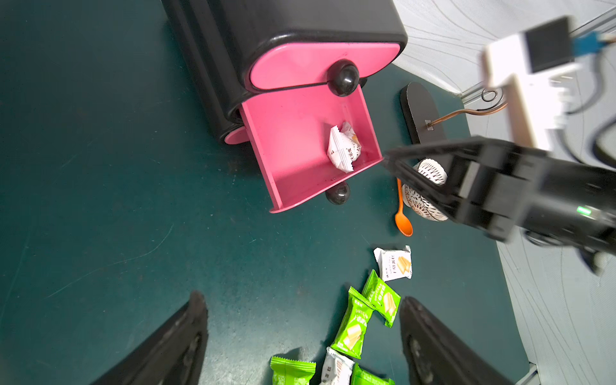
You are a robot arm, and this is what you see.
Q1. Quick one: lateral offset from the jaws to the white cookie packet at x=392, y=260 (centimeters)?
A1. 15.0 to the right

Q2. Is the white cookie packet at x=392, y=260 beyond where the jaws end up after a 50 cm advance along their pointing direction?
A2. No

